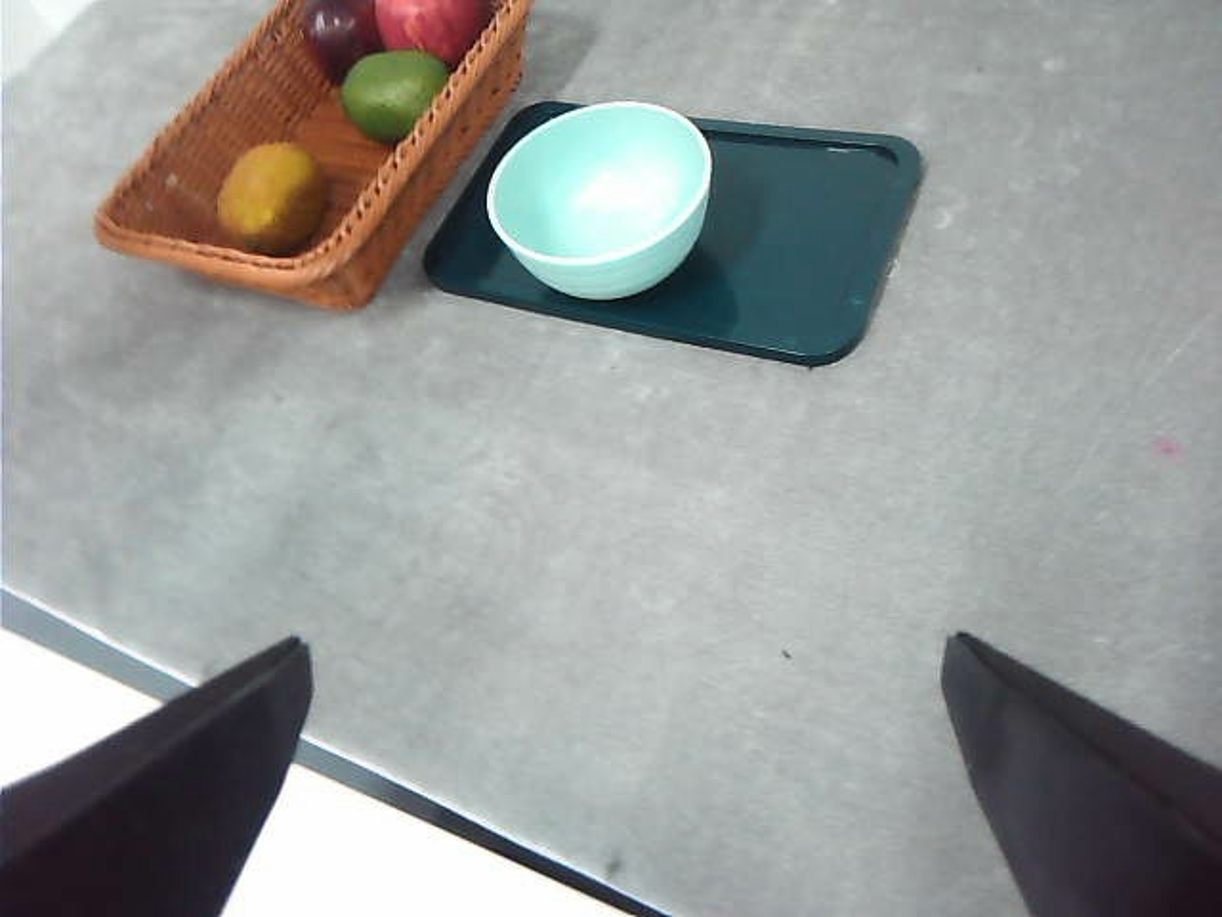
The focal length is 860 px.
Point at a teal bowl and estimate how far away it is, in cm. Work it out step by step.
Location: (598, 197)
Endpoints: (485, 200), (707, 200)
Apparent span = 707 − 485 = 222 px
Physical span ≈ 11.8 cm
Distance from the camera = focal length × physical span / apparent span = 860 × 11.8 / 222 = 45.7 cm
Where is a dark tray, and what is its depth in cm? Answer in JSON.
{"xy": [814, 239], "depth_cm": 47.4}
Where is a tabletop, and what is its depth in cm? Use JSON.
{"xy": [631, 497], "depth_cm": 41.6}
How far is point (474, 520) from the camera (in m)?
0.427
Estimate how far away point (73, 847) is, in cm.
7.8
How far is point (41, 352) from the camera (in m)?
0.563
